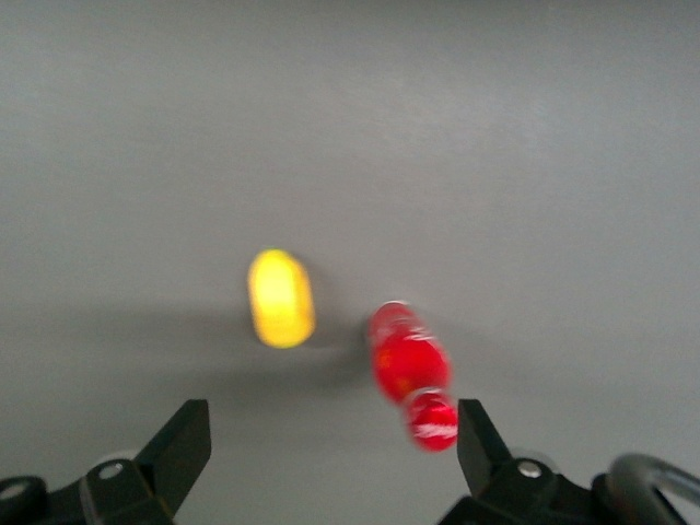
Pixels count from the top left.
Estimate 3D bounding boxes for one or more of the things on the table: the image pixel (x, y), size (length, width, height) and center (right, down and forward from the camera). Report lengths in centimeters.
- yellow capsule-shaped object: [279, 287]; [7.8, 4.5, 5.2]; [-5.6, 2.7, 35.3] cm

